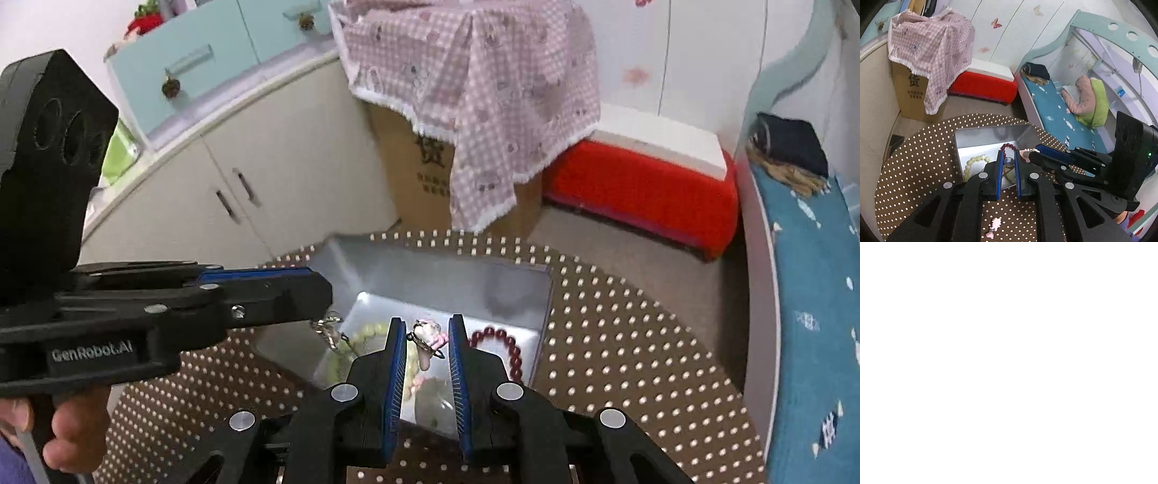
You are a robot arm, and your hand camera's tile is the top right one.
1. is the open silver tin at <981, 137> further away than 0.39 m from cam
no
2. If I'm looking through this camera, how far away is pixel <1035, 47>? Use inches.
47.1
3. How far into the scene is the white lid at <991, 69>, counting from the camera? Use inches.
45.3
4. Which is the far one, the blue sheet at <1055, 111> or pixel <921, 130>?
blue sheet at <1055, 111>
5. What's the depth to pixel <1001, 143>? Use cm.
24.5
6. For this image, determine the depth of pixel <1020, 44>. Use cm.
115.6
